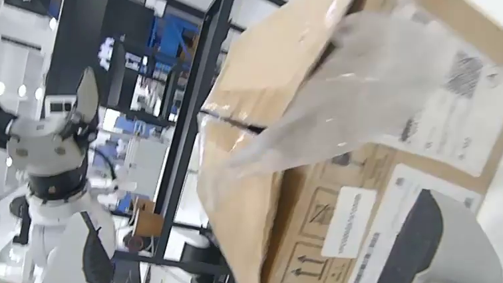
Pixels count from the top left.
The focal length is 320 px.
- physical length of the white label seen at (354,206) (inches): 2
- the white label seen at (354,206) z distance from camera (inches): 8
